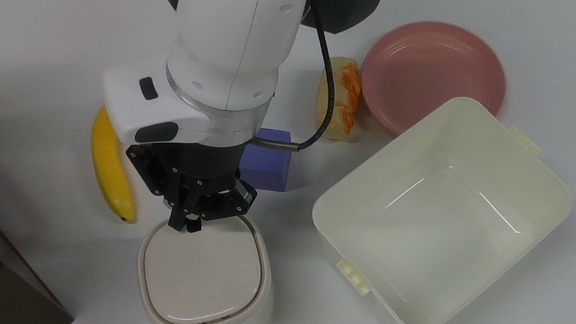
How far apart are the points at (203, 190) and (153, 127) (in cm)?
12.7
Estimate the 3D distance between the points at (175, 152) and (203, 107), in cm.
8.0
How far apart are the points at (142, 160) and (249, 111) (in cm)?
16.7
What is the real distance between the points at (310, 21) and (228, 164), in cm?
14.2
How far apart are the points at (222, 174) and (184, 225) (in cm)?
12.7
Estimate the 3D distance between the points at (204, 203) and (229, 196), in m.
0.04
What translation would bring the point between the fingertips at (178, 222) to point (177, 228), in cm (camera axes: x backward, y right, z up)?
1.1, 0.1, -0.6
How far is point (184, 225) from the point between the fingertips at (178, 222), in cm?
1.6
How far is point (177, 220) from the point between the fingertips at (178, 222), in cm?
2.1
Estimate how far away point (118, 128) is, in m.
0.53
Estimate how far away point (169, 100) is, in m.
0.54
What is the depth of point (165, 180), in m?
0.69
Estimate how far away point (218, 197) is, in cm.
69.2
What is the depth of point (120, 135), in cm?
52.6
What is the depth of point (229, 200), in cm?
66.4
